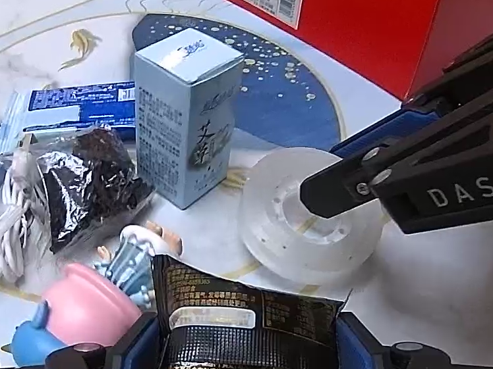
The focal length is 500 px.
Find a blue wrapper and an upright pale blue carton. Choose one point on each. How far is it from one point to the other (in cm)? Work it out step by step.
Blue wrapper: pixel (75, 106), depth: about 24.5 cm
Upright pale blue carton: pixel (187, 126), depth: about 18.6 cm
Offset in the image plane: about 7.1 cm
Depth offset = 24.5 - 18.6 = 5.9 cm
Straight-line distance = sqrt(offset in the image plane^2 + depth offset^2) = sqrt(7.1^2 + 5.9^2) = 9.2 cm
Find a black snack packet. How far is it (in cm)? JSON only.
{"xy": [246, 346], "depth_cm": 13.1}
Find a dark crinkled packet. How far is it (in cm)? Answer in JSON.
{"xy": [91, 189], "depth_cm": 19.0}
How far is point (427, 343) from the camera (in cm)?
18.7
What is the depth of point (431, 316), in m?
0.20
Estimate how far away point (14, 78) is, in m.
0.28
